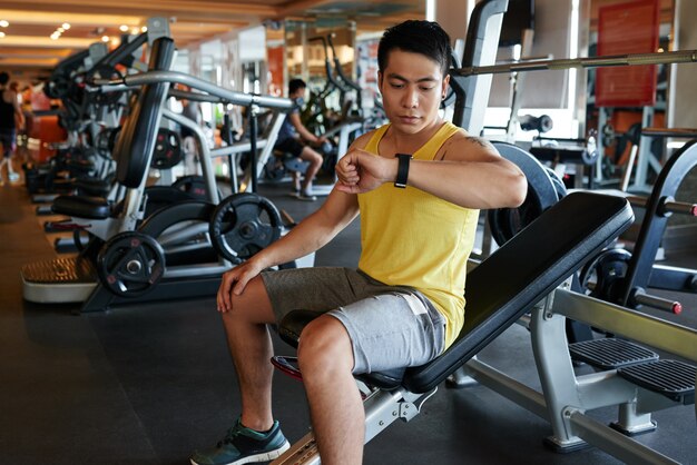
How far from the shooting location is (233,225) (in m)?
3.37

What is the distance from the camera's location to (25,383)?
8.40 feet

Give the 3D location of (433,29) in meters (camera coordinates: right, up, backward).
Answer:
(0.17, 0.41, -1.52)

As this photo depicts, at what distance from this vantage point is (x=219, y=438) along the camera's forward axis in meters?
2.09

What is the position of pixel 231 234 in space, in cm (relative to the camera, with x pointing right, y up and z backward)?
(-53, -1, -337)

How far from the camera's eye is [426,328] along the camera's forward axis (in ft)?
4.86

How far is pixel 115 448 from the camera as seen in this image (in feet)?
6.68

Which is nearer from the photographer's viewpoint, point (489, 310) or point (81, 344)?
point (489, 310)

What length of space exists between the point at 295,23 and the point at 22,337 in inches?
364

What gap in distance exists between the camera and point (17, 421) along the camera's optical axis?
2.23 metres

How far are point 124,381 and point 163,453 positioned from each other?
25.2 inches

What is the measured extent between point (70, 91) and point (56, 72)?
1.37ft

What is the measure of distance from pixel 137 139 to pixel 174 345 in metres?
1.02

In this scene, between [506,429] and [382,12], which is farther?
[382,12]

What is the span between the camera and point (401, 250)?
5.12 feet

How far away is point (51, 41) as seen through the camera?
52.8 feet

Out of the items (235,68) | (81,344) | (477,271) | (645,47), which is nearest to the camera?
(477,271)

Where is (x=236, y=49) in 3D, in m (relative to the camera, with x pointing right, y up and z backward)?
(-2.08, 3.41, -13.88)

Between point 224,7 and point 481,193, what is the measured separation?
34.3 feet

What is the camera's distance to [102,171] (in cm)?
687

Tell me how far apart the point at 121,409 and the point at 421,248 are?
4.15ft

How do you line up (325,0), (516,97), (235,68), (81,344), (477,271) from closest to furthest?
(477,271)
(81,344)
(516,97)
(325,0)
(235,68)

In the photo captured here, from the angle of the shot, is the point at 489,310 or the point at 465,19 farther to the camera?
the point at 465,19
